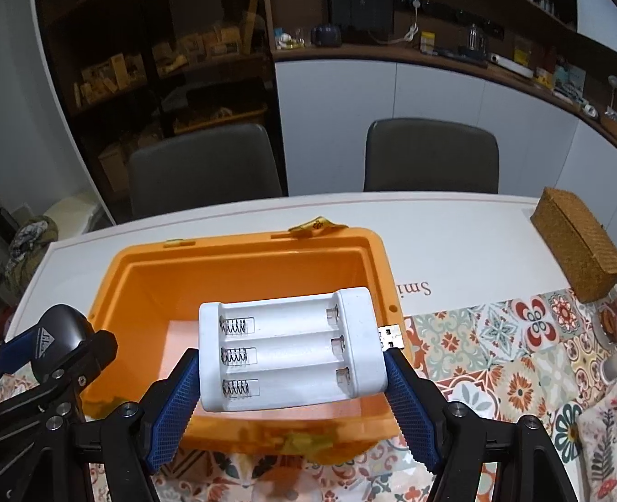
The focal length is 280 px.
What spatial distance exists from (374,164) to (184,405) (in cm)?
58.3

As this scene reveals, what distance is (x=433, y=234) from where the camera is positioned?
1.612ft

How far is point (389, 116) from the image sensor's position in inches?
35.27

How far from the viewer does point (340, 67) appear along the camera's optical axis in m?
0.761

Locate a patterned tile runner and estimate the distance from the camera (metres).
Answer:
(493, 344), 0.330 metres

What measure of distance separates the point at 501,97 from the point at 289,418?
129.1 centimetres

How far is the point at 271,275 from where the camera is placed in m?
0.302

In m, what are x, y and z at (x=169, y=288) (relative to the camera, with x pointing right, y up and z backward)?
(-0.167, -0.042, -0.308)

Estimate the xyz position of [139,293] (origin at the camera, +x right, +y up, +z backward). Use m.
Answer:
(-0.203, -0.047, -0.293)

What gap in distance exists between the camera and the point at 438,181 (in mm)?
607

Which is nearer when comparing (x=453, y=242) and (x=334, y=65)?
(x=453, y=242)

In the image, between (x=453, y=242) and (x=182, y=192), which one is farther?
(x=182, y=192)

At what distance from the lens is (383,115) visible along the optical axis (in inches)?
35.06

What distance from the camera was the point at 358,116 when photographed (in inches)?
34.85

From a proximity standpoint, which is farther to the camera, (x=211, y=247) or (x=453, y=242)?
(x=453, y=242)

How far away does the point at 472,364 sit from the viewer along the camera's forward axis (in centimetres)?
31.4

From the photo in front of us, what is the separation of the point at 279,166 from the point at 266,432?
982 millimetres

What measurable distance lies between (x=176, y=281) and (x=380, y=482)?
0.330 metres
